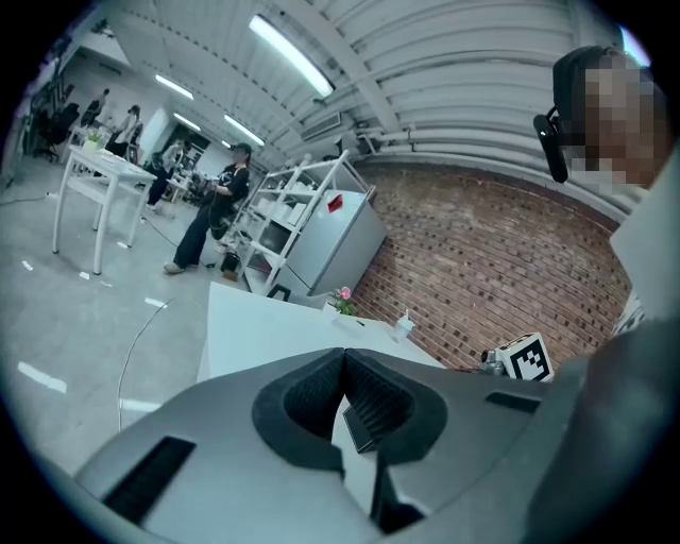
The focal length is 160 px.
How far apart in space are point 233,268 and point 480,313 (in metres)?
2.851

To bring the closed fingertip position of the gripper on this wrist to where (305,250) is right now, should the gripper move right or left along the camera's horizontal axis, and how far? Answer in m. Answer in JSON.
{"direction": "left", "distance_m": 0.332}

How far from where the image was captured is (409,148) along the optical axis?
153.1 cm

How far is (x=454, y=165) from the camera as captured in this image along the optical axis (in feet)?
4.677

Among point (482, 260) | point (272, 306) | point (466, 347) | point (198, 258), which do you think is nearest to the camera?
point (272, 306)

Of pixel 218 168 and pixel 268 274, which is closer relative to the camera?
pixel 268 274

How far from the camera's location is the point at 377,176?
6.785 ft

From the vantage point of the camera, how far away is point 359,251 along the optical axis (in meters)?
1.416

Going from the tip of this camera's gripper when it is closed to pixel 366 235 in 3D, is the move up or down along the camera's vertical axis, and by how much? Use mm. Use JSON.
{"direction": "up", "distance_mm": 357}

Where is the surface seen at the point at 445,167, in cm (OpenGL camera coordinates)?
(120.2, 119.3, -148.5)

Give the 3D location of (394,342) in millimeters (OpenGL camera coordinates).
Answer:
(307, -428, -865)

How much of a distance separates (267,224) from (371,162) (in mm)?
1890

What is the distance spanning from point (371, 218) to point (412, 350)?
1.067 metres

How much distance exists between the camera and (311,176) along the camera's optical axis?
218.5cm

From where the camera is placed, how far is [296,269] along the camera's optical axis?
137.6 cm

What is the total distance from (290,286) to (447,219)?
5.214ft

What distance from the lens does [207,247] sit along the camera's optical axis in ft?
7.441

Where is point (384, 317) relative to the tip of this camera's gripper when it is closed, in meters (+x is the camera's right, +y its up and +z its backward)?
(0.377, -0.384, -1.304)

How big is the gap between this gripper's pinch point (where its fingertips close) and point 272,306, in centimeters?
46.0

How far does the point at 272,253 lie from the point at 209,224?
81.8 cm

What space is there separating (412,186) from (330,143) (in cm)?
170.0

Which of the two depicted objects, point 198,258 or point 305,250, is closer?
point 305,250

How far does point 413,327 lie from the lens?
4.021ft

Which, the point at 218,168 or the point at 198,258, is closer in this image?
the point at 198,258

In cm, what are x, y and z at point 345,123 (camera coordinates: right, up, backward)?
(5.3, 212.2, -184.9)

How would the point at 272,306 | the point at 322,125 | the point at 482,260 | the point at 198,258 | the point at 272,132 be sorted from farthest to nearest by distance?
the point at 272,132
the point at 322,125
the point at 198,258
the point at 482,260
the point at 272,306

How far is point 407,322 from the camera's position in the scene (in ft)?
2.931
